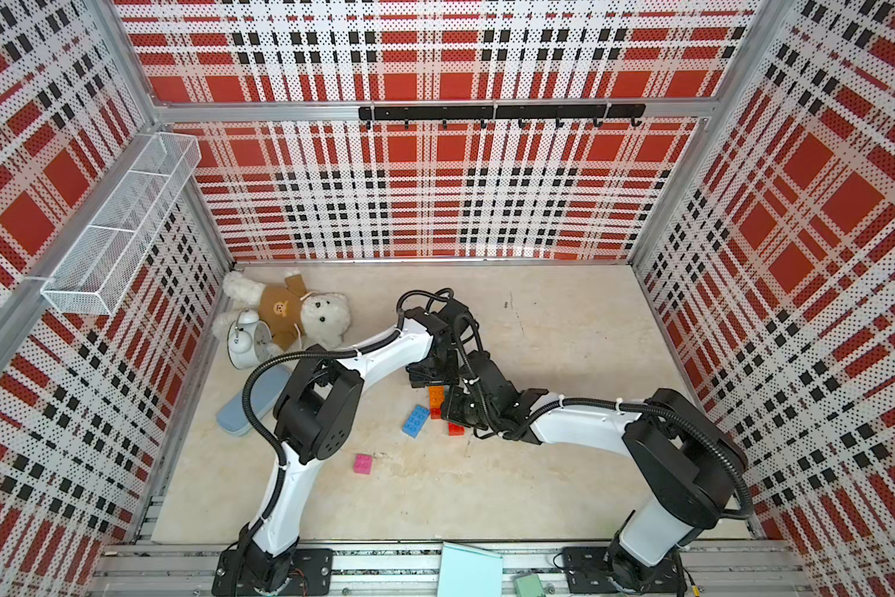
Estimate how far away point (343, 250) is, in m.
1.272
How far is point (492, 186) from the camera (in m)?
1.106
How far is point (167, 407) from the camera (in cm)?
98.7
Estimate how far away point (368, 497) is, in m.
0.836
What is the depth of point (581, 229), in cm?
120.8
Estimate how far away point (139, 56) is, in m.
0.841
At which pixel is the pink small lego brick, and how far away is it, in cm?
(362, 462), 86.2 cm
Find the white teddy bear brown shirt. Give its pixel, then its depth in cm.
(296, 317), 102.9 cm
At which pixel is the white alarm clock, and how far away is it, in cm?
(249, 343), 92.8 cm
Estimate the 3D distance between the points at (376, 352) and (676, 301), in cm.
87.7
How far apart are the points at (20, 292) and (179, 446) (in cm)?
44.8
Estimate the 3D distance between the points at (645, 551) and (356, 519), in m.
0.485
